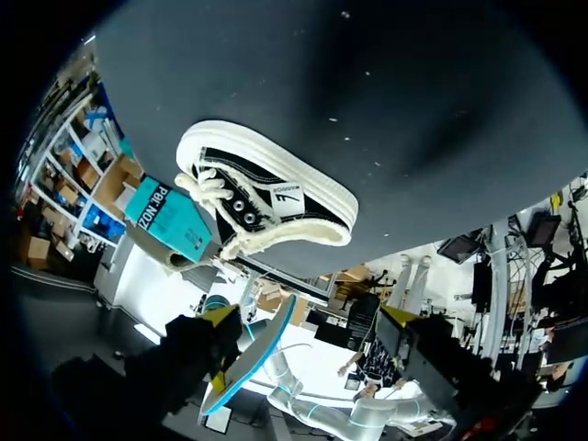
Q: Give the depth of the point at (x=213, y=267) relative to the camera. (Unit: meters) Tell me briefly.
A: Depth: 2.86 metres.
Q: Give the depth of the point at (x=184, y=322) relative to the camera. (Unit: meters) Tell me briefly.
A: Depth: 0.06 metres.
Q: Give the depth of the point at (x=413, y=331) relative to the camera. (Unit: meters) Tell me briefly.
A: Depth: 0.06 metres.
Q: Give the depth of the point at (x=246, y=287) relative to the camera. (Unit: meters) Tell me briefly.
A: Depth: 1.39 metres.
